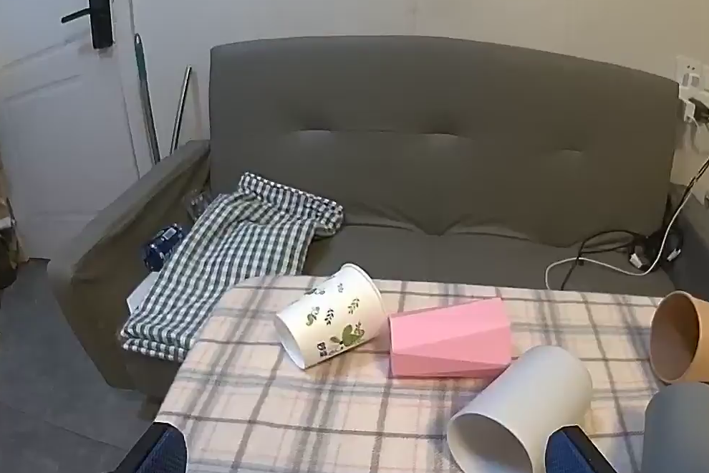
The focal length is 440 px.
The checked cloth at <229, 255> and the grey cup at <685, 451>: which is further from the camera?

the checked cloth

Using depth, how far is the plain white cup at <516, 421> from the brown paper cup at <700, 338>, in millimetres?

about 211 millimetres

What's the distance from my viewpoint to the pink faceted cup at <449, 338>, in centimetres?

about 33.7 centimetres

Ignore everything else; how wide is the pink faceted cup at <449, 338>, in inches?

about 2.3 inches

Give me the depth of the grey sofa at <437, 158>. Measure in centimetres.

about 94.4 centimetres

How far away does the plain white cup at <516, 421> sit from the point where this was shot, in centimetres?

about 24.7 centimetres

